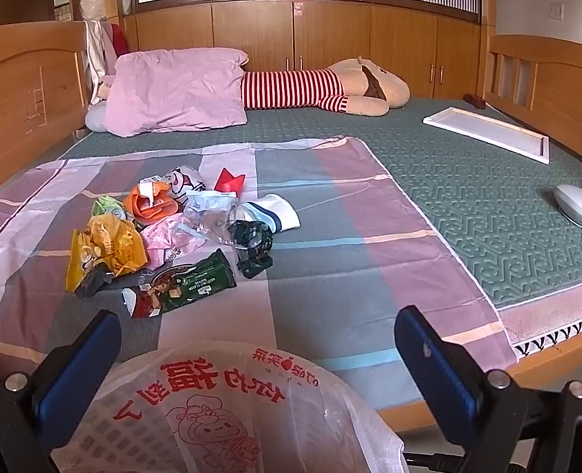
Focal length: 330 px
In camera coordinates, point <292, 366> has a depth of 23.8 cm.
The real-world distance between the plaid sheet seen at <345, 255> and the pink pillow seen at <178, 96> is approximately 83.5 cm.
A string stretched from the green mattress seen at <506, 217> to the white plastic bag seen at <221, 449> would measure 62.7 cm.
The actual distance between point <292, 366> and point <458, 42> is close to 185.2 cm.
